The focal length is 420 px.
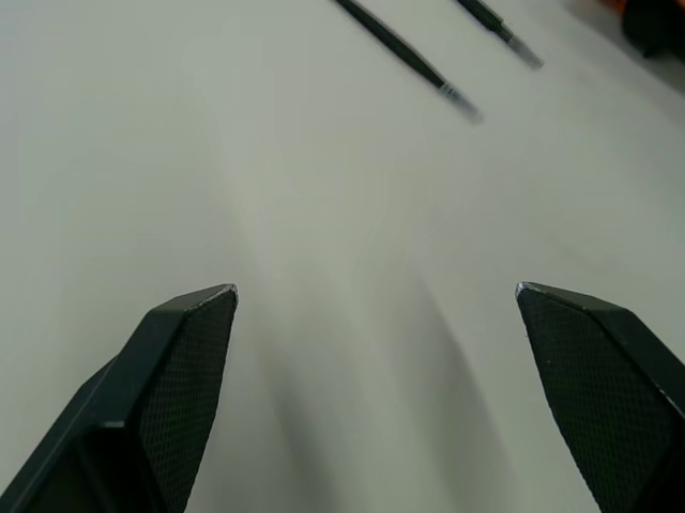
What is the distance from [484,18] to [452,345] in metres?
0.19

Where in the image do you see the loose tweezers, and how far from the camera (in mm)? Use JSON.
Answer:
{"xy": [408, 60], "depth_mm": 203}

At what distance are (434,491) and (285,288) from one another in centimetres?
7.1

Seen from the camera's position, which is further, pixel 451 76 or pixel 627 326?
pixel 451 76

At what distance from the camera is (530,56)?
214mm

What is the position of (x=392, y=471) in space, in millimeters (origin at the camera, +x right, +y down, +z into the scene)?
(13, 57, 110)

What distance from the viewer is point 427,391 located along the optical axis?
0.12 meters

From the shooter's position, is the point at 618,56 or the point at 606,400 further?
the point at 618,56

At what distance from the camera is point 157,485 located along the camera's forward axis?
0.197ft

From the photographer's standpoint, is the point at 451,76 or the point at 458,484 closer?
the point at 458,484

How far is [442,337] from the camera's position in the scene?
0.13m

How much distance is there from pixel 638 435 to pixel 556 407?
0.92 inches

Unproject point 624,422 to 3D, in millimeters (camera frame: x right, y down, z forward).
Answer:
(44, 26, 64)

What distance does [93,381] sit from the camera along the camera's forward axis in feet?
0.20

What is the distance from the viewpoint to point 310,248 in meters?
0.14

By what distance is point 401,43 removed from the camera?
0.684 feet

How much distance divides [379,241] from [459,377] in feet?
0.17

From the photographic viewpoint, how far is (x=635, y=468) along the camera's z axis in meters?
0.06
